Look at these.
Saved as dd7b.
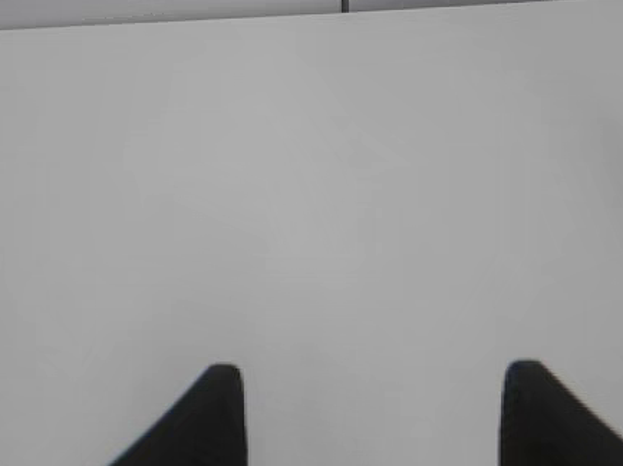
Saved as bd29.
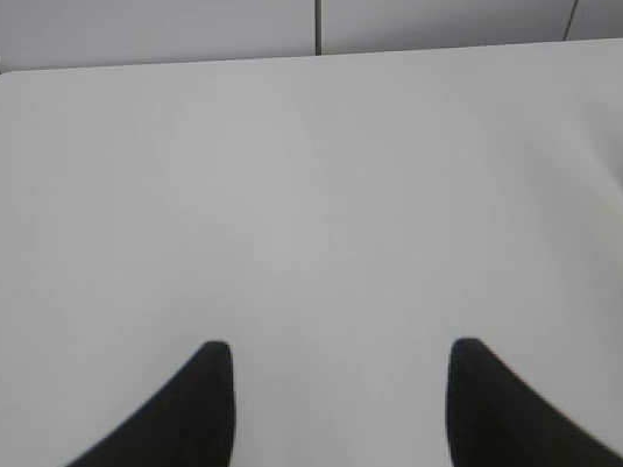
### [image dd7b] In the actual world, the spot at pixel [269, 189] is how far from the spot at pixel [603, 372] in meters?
0.257 m

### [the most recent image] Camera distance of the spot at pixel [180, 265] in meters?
0.467 m

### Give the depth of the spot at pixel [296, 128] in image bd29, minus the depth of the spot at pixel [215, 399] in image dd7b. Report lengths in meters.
0.488 m

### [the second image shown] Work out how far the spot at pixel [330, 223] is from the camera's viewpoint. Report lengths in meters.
0.499 m

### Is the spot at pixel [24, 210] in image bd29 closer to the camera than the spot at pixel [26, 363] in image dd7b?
no

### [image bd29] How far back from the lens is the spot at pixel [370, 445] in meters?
0.365 m

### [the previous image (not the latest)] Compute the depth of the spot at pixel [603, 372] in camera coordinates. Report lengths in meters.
0.405 m

